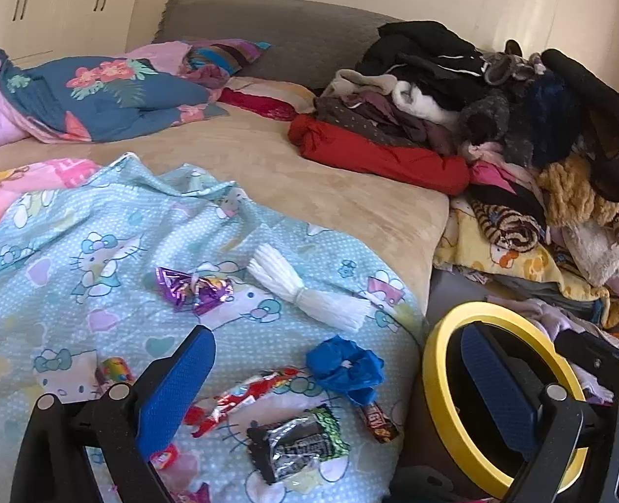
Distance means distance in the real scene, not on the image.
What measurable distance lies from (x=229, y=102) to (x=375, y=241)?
3.432 feet

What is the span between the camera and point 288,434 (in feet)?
0.633

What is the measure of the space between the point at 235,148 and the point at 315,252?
0.479 meters

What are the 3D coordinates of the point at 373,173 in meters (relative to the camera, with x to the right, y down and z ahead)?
(0.170, -0.210, 0.780)

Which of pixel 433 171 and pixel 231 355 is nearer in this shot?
pixel 231 355

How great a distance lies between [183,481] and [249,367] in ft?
0.403

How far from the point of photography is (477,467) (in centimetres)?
16.8

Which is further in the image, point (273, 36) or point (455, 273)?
point (273, 36)

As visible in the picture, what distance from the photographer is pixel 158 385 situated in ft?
0.239

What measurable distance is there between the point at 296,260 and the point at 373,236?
0.643ft

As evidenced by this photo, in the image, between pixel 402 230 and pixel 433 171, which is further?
pixel 433 171

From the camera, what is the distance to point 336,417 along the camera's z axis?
0.763 ft

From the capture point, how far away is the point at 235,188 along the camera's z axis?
0.481m

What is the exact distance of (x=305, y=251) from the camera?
40.4 cm

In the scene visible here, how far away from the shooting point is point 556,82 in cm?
56.6

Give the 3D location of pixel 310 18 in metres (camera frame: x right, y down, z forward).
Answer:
(-0.024, -1.208, 1.232)

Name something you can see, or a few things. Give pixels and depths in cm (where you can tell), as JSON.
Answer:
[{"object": "blue glove", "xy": [345, 367], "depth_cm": 24.8}, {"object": "blue floral quilt", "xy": [104, 92], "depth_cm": 60.0}, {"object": "red wrapper", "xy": [242, 396], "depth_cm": 21.6}, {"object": "black-and-green wrapper", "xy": [298, 443], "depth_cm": 19.0}, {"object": "light blue Hello Kitty sheet", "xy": [40, 239]}, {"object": "purple wrapper", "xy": [195, 288], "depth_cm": 28.3}]

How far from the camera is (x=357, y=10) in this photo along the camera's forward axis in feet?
3.983
